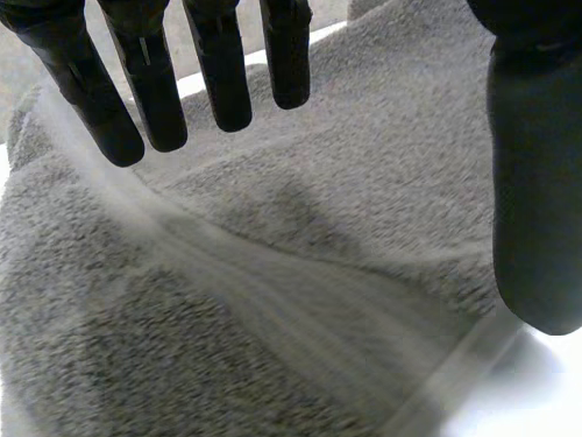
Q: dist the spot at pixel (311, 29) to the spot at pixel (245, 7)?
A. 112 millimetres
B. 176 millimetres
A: A. 112 millimetres
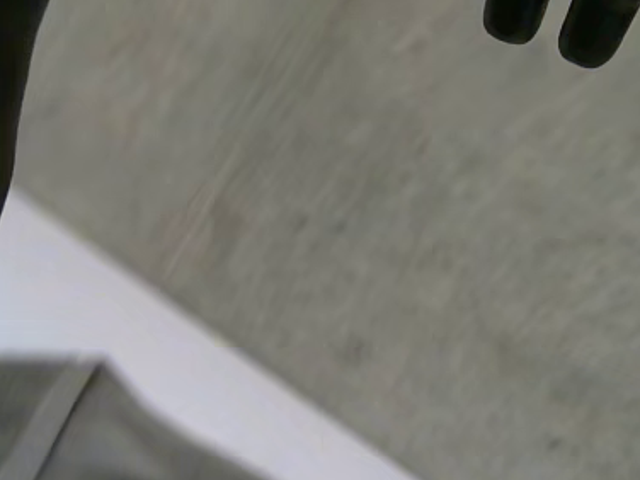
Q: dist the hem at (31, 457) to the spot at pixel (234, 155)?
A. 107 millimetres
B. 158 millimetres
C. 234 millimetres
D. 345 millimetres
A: D. 345 millimetres
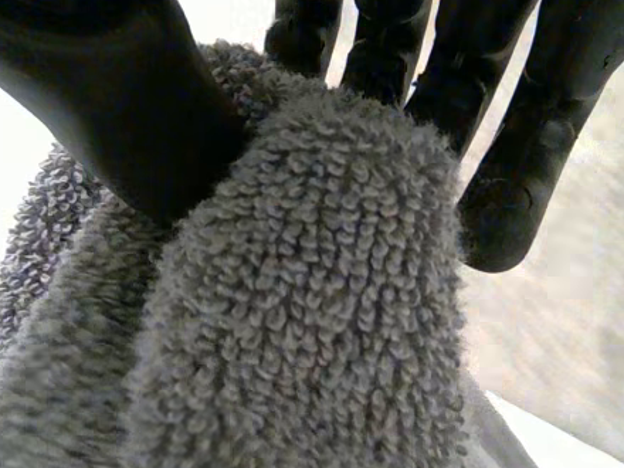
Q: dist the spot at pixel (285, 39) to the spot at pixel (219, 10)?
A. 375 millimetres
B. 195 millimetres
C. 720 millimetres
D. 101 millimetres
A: C. 720 millimetres
